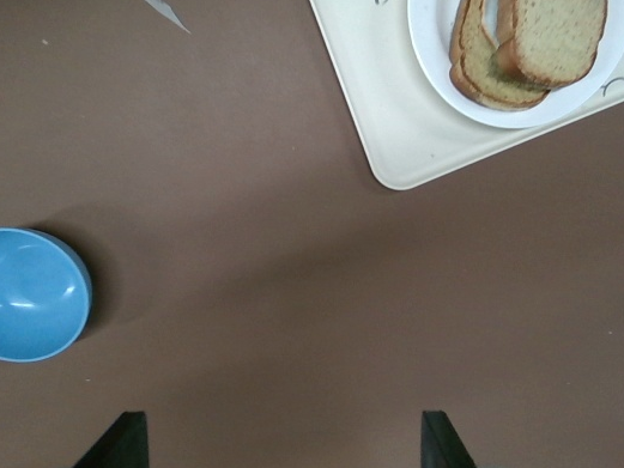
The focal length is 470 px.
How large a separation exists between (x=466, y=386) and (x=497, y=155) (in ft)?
0.897

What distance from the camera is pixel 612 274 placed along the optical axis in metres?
0.534

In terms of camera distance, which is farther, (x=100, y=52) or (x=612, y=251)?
(x=612, y=251)

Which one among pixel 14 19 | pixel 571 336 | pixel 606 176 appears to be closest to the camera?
pixel 14 19

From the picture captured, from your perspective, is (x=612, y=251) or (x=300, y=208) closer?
(x=300, y=208)

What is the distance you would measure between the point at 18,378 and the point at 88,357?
0.081m

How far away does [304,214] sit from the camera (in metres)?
0.492

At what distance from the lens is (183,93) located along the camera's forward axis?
0.457 meters

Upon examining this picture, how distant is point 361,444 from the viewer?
55.6cm

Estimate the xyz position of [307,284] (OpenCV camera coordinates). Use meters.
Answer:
(-0.005, 0.055, 0.508)

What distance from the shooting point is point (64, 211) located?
1.545 feet

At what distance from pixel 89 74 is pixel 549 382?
0.615 meters

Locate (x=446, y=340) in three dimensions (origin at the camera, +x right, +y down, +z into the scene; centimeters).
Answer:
(15.6, 12.4, 53.5)

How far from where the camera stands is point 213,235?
1.603ft

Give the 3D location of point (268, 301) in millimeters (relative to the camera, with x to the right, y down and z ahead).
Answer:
(-47, 74, 508)

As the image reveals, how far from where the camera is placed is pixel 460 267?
0.518 m

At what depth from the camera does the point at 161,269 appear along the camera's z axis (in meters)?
0.492

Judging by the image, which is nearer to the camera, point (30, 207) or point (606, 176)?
point (30, 207)

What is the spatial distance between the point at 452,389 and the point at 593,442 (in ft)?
0.703

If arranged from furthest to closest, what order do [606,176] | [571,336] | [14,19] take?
[571,336] → [606,176] → [14,19]

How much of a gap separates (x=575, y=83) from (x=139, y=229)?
0.447m

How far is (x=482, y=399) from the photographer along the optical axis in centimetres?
55.6

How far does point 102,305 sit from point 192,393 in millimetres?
140
